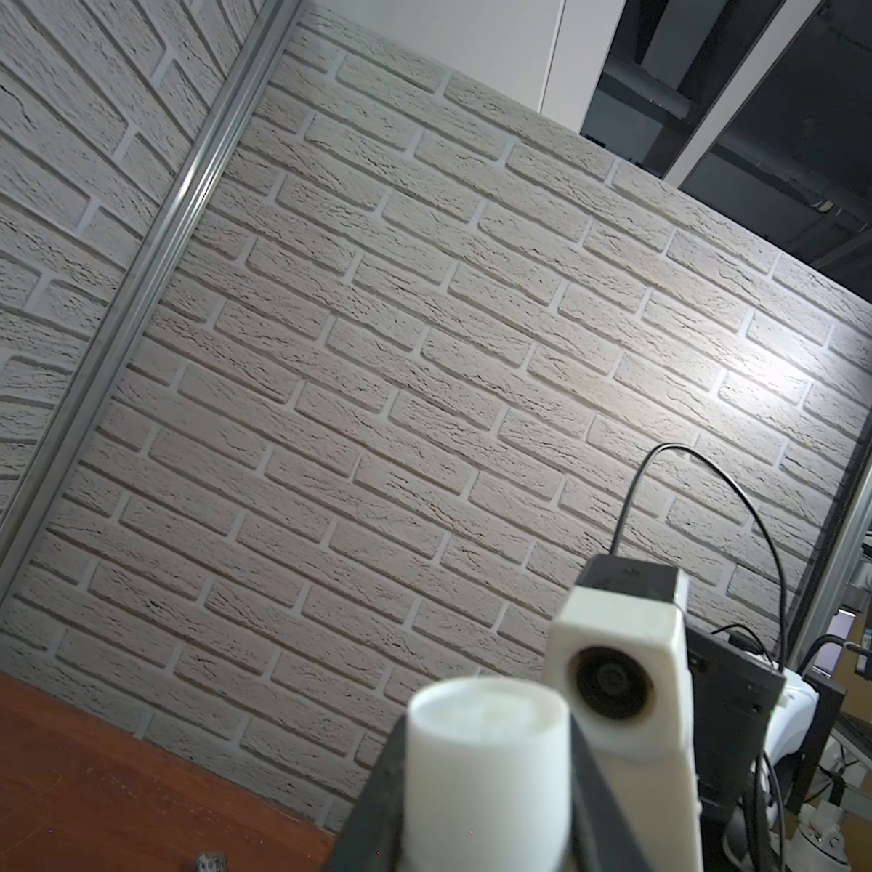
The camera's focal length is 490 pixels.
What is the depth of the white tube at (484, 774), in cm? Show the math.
Real size ~ 2.3 cm
Edge pixels: (405, 774), (570, 774)
Apparent size = 570 - 405 = 165 px
Distance from the camera = focal length * real size / apparent size = 490 * 2.3 / 165 = 6.8 cm
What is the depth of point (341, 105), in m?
0.687
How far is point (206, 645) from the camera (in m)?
0.664
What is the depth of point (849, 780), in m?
0.720
